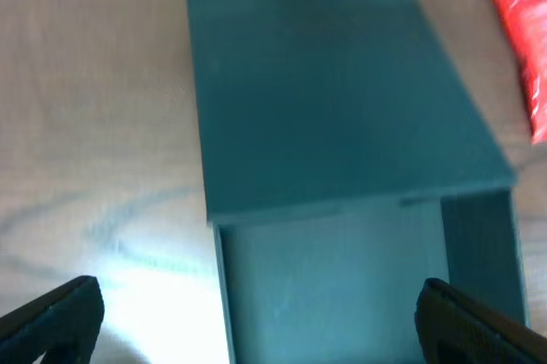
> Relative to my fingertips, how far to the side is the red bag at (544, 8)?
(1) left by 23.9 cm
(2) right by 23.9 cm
2
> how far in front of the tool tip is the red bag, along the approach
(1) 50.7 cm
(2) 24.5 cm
2
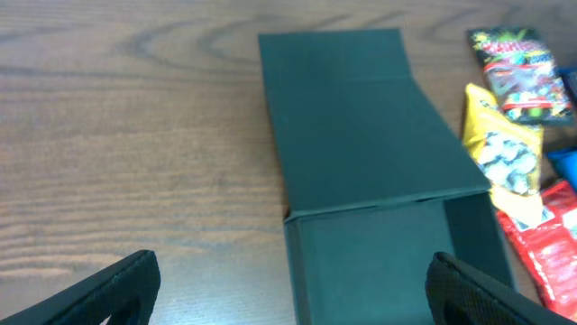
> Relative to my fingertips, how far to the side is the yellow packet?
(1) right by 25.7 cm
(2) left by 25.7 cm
1
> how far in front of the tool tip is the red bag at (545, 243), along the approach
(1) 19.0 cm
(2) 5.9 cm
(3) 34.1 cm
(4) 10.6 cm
1
